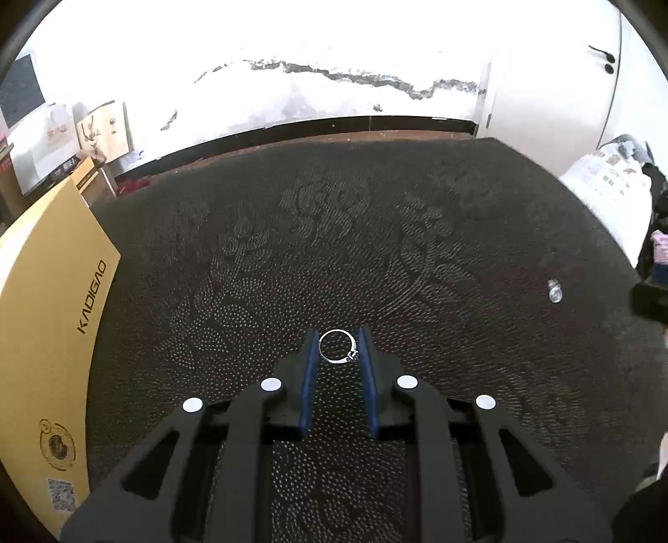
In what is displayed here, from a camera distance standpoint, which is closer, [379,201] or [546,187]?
[379,201]

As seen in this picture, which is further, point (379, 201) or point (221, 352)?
point (379, 201)

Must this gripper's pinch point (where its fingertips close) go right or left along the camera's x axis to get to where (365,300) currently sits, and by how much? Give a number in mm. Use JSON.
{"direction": "right", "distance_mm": 21}

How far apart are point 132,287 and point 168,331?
73mm

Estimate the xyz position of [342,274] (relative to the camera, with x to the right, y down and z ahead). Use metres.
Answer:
(0.006, 0.003, 0.186)

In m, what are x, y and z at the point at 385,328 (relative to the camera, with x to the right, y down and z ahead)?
(0.032, 0.037, 0.159)

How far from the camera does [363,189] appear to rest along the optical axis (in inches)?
9.93

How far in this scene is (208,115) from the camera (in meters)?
1.108

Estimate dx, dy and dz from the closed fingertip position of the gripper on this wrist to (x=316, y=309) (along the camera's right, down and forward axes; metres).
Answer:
(-0.012, -0.009, 0.038)

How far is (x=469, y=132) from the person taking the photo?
149.9 cm

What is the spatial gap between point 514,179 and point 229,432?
1.328 ft

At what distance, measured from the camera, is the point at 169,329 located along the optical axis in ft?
0.515

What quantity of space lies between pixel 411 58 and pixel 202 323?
166.3cm

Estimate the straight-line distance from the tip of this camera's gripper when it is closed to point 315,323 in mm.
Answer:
34

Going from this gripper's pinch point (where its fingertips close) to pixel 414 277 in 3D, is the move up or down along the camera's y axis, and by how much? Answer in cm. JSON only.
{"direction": "up", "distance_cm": 2.9}

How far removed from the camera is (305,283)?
0.181 metres

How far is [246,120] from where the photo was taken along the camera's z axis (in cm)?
120.3

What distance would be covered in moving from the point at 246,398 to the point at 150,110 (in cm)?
163.0

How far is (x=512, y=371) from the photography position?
132mm

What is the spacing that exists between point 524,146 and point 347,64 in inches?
44.64

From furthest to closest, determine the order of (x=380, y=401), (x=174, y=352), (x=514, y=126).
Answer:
1. (x=514, y=126)
2. (x=174, y=352)
3. (x=380, y=401)

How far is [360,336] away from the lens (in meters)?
0.115

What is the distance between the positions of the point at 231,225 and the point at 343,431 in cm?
19.4

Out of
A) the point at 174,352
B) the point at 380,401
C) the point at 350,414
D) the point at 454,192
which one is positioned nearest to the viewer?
the point at 380,401

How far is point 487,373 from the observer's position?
13.4cm

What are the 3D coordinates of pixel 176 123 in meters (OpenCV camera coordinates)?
(-0.897, -0.836, 1.069)
